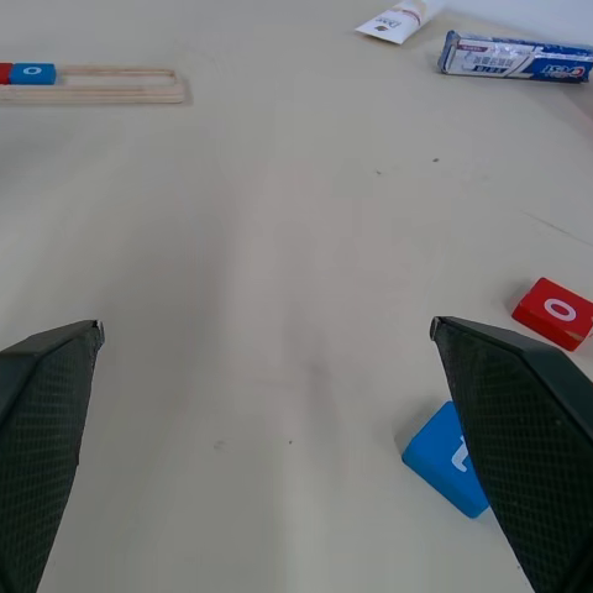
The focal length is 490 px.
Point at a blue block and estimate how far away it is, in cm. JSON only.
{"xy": [24, 73], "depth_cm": 37.3}
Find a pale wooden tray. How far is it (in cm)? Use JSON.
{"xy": [62, 93], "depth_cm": 36.9}
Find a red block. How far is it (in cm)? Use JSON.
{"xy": [551, 309], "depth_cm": 23.3}
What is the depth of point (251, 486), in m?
0.174
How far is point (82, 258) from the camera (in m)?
0.253
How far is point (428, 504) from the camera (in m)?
0.171
